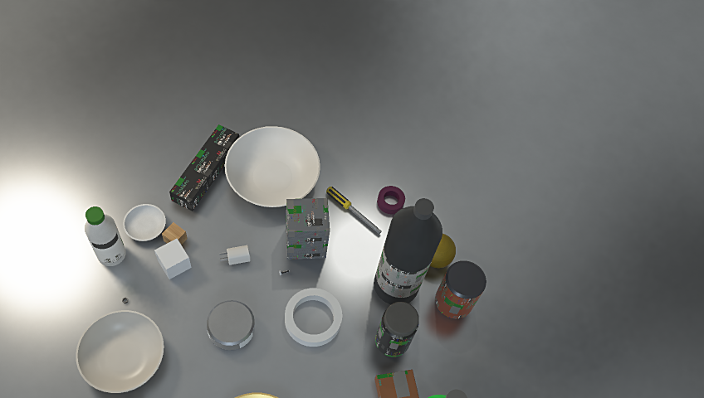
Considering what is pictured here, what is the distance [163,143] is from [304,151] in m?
0.291

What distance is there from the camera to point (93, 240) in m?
1.324

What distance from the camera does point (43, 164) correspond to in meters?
1.512

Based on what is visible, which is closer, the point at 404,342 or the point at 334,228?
the point at 404,342

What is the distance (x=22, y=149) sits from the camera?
1.524 m

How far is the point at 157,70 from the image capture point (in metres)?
1.651

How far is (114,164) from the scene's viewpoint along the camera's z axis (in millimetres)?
1527

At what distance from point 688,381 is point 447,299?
0.482 metres

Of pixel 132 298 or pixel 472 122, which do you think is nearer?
pixel 132 298

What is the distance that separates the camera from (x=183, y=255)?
4.571 ft

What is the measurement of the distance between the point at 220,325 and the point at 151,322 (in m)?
0.120

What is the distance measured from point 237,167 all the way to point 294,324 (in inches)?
13.95

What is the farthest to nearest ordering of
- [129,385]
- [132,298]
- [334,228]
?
[334,228] > [132,298] > [129,385]

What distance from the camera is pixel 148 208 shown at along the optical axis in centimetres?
147.2

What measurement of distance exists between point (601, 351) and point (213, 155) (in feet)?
2.750

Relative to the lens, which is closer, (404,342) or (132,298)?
(404,342)

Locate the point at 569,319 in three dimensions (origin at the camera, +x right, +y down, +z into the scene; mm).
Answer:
(416, 231, 1451)

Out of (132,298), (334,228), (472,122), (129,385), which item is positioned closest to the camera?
(129,385)

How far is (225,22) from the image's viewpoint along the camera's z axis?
1734 mm

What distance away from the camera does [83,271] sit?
1410mm

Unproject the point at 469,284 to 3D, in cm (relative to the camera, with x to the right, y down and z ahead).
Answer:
(20.9, 15.3, 134.7)

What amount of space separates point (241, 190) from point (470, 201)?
467mm

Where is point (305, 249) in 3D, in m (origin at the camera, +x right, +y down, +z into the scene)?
(-0.088, 0.094, 1.424)
